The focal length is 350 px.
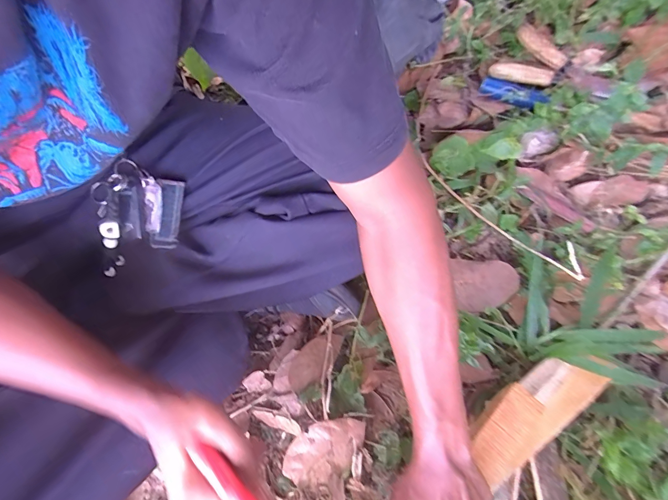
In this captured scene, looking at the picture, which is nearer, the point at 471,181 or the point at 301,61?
the point at 301,61

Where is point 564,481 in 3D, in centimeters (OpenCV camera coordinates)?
(26.1, 26.5, 40.8)

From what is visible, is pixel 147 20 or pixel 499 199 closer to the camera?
pixel 147 20

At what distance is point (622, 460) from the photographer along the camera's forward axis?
0.37 meters

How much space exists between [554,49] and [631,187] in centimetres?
23.1

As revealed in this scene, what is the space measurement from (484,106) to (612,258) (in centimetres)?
27.2

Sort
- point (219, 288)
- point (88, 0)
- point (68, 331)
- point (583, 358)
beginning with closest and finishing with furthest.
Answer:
point (88, 0) → point (68, 331) → point (219, 288) → point (583, 358)

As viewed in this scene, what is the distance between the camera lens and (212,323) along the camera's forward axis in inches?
17.40

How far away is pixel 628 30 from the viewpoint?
535 millimetres

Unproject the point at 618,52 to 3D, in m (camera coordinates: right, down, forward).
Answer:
(0.439, -0.307, 0.568)

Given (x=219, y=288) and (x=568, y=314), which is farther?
(x=568, y=314)

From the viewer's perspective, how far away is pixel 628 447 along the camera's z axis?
14.36 inches

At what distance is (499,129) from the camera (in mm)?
517

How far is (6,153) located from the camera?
27.1 cm

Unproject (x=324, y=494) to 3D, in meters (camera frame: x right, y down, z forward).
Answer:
(-0.013, 0.298, 0.420)

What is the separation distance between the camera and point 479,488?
1.083 ft

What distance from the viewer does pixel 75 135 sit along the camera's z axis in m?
0.27

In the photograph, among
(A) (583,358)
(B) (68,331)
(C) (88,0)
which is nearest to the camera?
(C) (88,0)

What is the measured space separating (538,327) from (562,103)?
1.108 feet

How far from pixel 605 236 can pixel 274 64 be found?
0.48 meters

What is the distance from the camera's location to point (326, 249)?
365mm

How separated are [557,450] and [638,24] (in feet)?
1.94

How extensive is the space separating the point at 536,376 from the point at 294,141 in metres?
0.40
